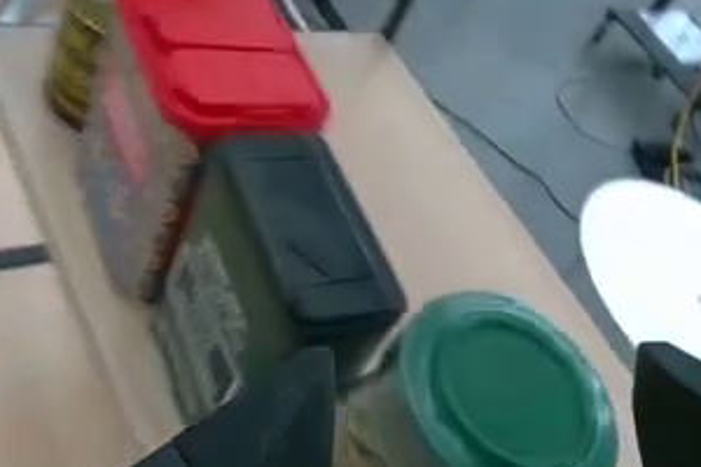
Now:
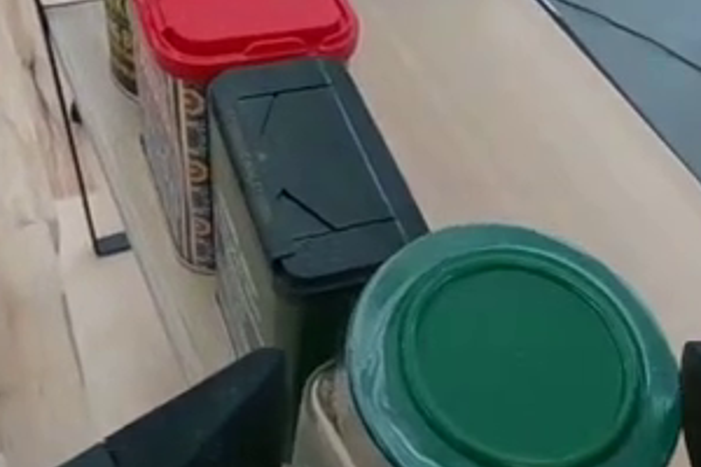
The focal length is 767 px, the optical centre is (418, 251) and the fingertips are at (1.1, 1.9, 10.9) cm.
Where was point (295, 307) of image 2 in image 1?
[296, 344]
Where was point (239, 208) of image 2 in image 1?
[241, 254]
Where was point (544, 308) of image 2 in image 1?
[526, 358]
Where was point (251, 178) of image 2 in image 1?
[263, 231]
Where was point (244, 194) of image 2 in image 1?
[254, 243]
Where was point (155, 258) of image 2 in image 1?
[87, 289]
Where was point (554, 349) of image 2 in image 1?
[537, 388]
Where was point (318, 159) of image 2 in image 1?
[315, 221]
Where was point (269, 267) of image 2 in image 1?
[278, 307]
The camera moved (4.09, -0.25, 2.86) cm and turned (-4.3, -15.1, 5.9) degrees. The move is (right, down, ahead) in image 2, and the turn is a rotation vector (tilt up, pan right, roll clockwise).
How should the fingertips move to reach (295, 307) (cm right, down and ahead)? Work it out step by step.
Match in image 1: (296, 344)
Lens distortion: small
With the camera's turn undone = (296, 344) rotated by (4.3, 15.1, -5.9) degrees = (506, 287)
Parallax in x = 506 - 295 = 211 px
Pixels from centre = 506 - 418 = 88 px
Depth = (focal length * move right - pixels from centre * move ahead) / parallax = (767 * 4.09 - 88 * 2.86) / 211 = (3137.03 - 251.68) / 211 = 2885.35 / 211 = 13.7 cm
Right of the camera = (x - centre x) * depth / focal length = (295 - 418) * 13.7 / 767 = -2.2 cm
Down from the camera = (y - centre y) * depth / focal length = (307 - 251) * 13.7 / 767 = 1.0 cm
Offset = (right, down, depth) - fingertips = (-2.2, 1.0, 13.7) - (1.1, 1.9, 10.9) = (-3.3, -0.9, 2.8) cm
Between the fingers? no
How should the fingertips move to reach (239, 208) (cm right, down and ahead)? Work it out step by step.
Match in image 1: (241, 254)
Lens distortion: small
With the camera's turn undone = (241, 254) rotated by (4.3, 15.1, -5.9) degrees = (444, 204)
Parallax in x = 444 - 239 = 205 px
Pixels from centre = 444 - 418 = 26 px
Depth = (focal length * move right - pixels from centre * move ahead) / parallax = (767 * 4.09 - 26 * 2.86) / 205 = (3137.03 - 74.36) / 205 = 3062.67 / 205 = 14.9 cm
Right of the camera = (x - centre x) * depth / focal length = (239 - 418) * 14.9 / 767 = -3.5 cm
Down from the camera = (y - centre y) * depth / focal length = (208 - 251) * 14.9 / 767 = -0.8 cm
Offset = (right, down, depth) - fingertips = (-3.5, -0.8, 14.9) - (1.1, 1.9, 10.9) = (-4.6, -2.7, 4.0) cm
Between the fingers? no
